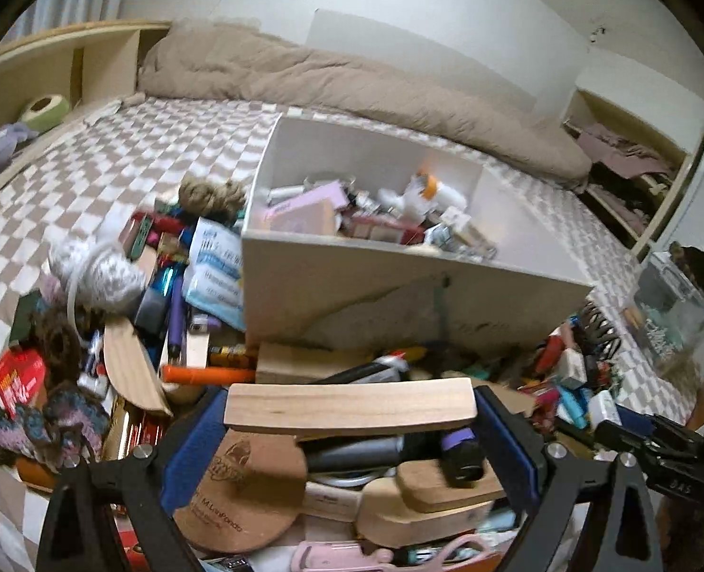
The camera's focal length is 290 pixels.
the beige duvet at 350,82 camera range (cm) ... 82
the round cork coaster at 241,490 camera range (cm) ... 12
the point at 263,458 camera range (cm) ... 14
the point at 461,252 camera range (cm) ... 33
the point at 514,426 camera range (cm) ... 7
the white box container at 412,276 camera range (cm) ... 17
